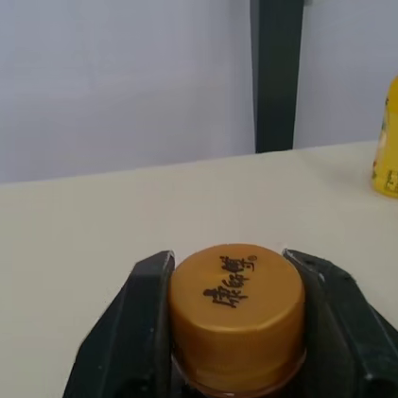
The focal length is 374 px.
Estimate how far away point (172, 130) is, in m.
0.649
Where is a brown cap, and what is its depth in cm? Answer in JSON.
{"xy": [237, 316], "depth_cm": 7.3}
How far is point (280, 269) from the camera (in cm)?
8.5
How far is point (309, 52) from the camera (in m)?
0.615
